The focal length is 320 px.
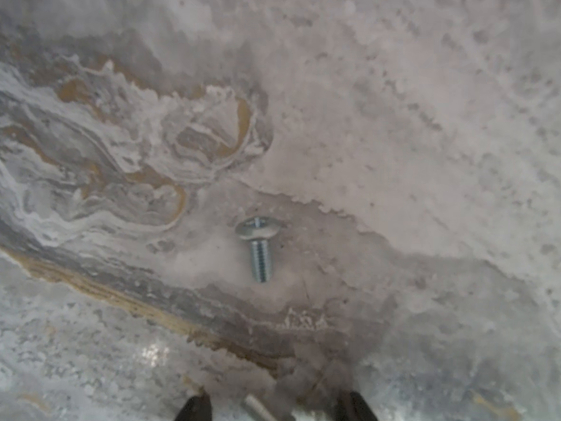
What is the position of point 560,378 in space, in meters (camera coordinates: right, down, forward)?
(0.080, 0.045, 0.092)

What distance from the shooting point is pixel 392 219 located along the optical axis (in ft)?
0.283

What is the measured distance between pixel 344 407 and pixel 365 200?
0.168 feet

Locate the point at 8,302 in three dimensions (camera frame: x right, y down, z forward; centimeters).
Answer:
(-7.9, 2.5, 9.1)

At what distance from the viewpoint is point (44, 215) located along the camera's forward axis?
0.087 m

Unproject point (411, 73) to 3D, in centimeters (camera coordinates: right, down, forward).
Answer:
(3.2, -3.2, 8.2)

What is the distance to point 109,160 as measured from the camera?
0.085 m

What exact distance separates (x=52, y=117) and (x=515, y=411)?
15.1 cm

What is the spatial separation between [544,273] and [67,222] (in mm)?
131

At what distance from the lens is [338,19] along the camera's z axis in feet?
0.263

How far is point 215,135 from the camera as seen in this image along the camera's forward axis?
0.084 metres

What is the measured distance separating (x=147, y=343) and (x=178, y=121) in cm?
6.0

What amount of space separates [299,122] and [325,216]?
0.024 meters

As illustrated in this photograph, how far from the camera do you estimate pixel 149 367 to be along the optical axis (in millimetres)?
93

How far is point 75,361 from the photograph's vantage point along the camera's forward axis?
0.093 metres

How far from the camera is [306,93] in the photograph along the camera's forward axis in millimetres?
82

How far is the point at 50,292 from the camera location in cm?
9.0
